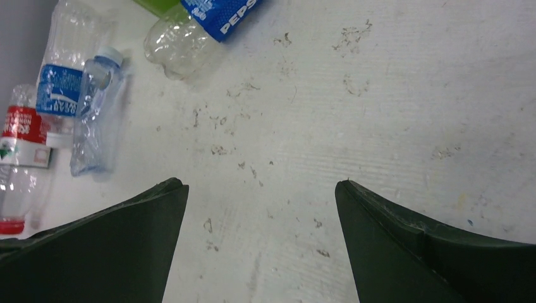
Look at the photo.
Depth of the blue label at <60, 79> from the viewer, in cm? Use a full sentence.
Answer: From where the picture was taken, the blue label at <60, 79> is about 37.7 centimetres away.
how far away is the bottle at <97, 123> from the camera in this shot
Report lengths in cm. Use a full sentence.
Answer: In camera coordinates, the bottle at <97, 123> has a depth of 36.3 centimetres.
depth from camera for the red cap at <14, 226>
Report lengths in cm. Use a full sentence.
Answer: Relative to the camera, the red cap at <14, 226> sits at a depth of 40.8 centimetres.
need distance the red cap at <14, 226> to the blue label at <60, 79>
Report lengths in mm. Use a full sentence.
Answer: The direct distance between the red cap at <14, 226> and the blue label at <60, 79> works out to 236 millimetres.
